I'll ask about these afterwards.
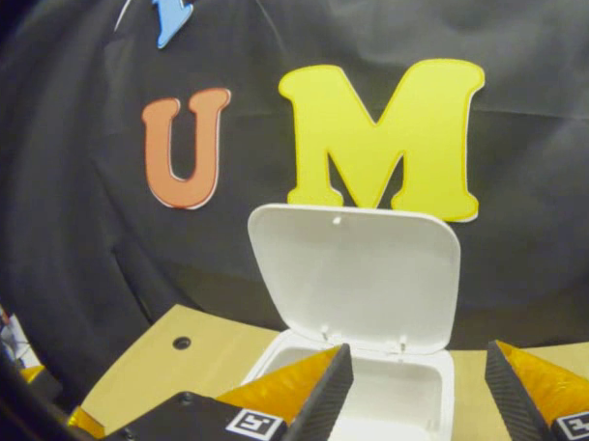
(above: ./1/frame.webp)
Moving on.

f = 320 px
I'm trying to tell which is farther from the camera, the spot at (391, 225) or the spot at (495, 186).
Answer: The spot at (495, 186) is further.
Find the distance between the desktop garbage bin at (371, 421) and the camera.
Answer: Maybe 395 millimetres.
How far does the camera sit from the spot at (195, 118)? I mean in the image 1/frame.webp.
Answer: Estimated at 637 millimetres.
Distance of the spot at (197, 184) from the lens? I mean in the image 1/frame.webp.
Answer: The camera is 676 millimetres from the spot at (197, 184).
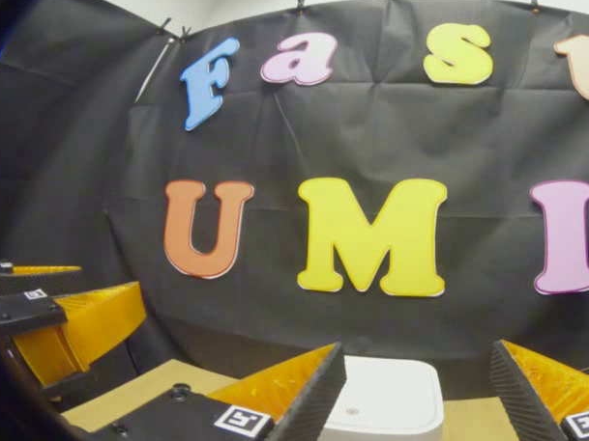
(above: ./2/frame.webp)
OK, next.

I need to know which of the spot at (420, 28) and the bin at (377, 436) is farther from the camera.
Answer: The spot at (420, 28) is the farther one.
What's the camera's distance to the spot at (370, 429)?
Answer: It's about 257 millimetres away.
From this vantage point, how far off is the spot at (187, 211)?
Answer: Approximately 870 millimetres.
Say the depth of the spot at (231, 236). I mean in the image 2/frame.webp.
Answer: That's 806 millimetres.
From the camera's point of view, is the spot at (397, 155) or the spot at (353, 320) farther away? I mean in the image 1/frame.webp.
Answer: I'd go with the spot at (397, 155).
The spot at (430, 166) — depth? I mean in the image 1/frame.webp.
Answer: Depth: 439 millimetres.
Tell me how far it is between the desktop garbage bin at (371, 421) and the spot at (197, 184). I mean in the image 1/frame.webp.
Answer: 618 millimetres or so.
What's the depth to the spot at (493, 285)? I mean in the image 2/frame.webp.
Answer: Maybe 552 millimetres.
